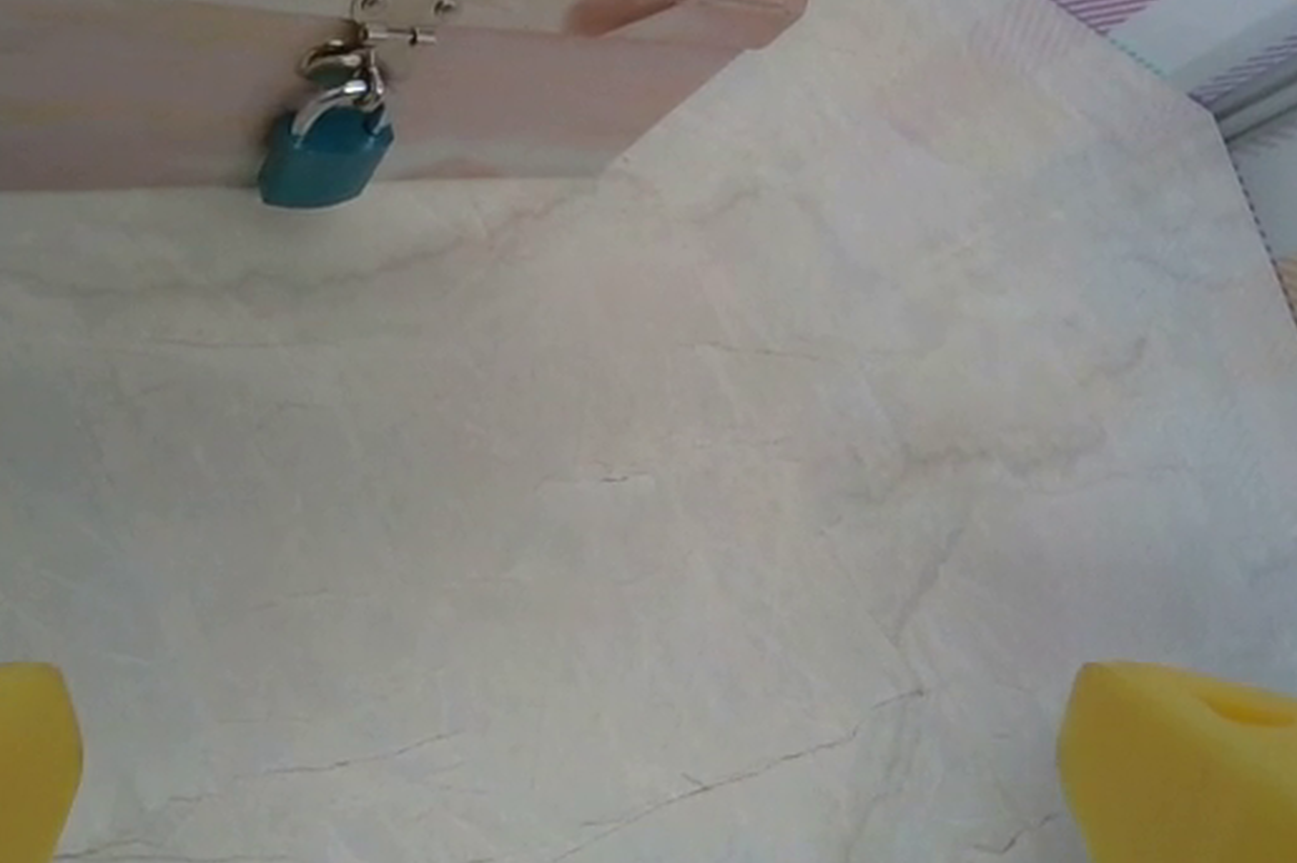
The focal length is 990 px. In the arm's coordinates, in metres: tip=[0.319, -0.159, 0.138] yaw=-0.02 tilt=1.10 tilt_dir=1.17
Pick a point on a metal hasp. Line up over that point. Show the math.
Metal hasp: at (397, 3)
Where the gripper would land: (175, 809)
Offset right in the image ≈ -0.008 m (measured in the arm's xy plane; from this camera angle, the point appears right of the landing spot)
Offset up in the image ≈ 0.128 m
Image right, in the arm's axes = (cos(yaw), sin(yaw)) = (cos(-0.02), sin(-0.02)) = (1.000, -0.020)
Image up, in the arm's axes = (-sin(yaw), cos(yaw)) = (0.020, 1.000)
Move = offset right × image right + offset up × image up = -0.008 × (1.000, -0.020) + 0.128 × (0.020, 1.000) = (-0.005, 0.128) m
Target = tip + move = (0.319, -0.159) + (-0.005, 0.128) = (0.314, -0.031) m
Distance to move = √((-0.005)² + 0.128²) = 0.128 m
Lined up already (within 0.02 m)? 0.128 ≥ 0.02, so no
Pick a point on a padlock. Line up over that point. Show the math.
Padlock: at (327, 156)
Where the gripper would land: (175, 809)
Offset right in the image ≈ -0.003 m
Offset up in the image ≈ 0.123 m
Image right, in the arm's axes = (cos(yaw), sin(yaw)) = (cos(-0.02), sin(-0.02)) = (1.000, -0.020)
Image up, in the arm's axes = (-sin(yaw), cos(yaw)) = (0.020, 1.000)
Move = offset right × image right + offset up × image up = -0.003 × (1.000, -0.020) + 0.123 × (0.020, 1.000) = (-0.001, 0.123) m
Target = tip + move = (0.319, -0.159) + (-0.001, 0.123) = (0.318, -0.036) m
Distance to move = √((-0.001)² + 0.123²) = 0.123 m
Lined up already (within 0.02 m)? 0.123 ≥ 0.02, so no
